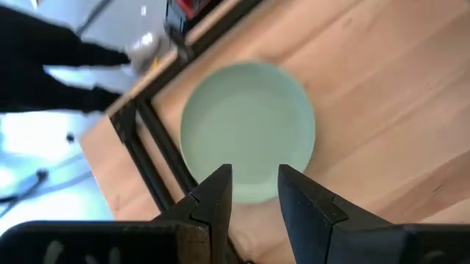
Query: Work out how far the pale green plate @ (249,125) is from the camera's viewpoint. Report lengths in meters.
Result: 0.365 meters
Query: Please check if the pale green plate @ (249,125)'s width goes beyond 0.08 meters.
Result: Yes
